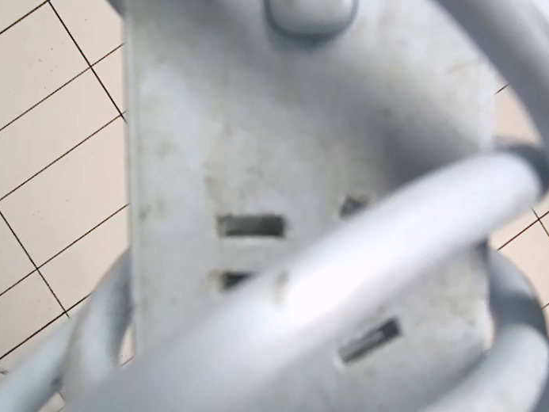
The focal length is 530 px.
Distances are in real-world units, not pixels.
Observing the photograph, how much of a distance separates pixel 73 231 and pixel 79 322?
52.3 centimetres

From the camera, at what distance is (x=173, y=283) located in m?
0.073

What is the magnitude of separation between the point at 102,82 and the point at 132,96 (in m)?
0.538

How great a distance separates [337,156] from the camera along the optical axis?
0.072 meters

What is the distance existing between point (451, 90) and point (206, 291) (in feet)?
0.135

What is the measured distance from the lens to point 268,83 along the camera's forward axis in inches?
2.83

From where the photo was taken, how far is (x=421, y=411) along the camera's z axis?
2.69 inches

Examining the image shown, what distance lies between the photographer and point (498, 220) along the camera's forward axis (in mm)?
65

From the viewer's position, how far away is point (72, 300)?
1.871 feet

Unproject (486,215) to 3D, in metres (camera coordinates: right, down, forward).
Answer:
(0.026, 0.001, 0.064)

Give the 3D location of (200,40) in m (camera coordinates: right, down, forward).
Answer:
(-0.010, -0.020, 0.072)

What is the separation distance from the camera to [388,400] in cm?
7.0

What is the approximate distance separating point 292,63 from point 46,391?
0.208ft

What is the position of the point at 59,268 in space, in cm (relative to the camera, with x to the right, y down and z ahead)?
(-22.4, 6.2, 57.2)

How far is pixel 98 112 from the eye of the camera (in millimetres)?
575

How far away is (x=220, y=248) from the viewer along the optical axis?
7.3cm
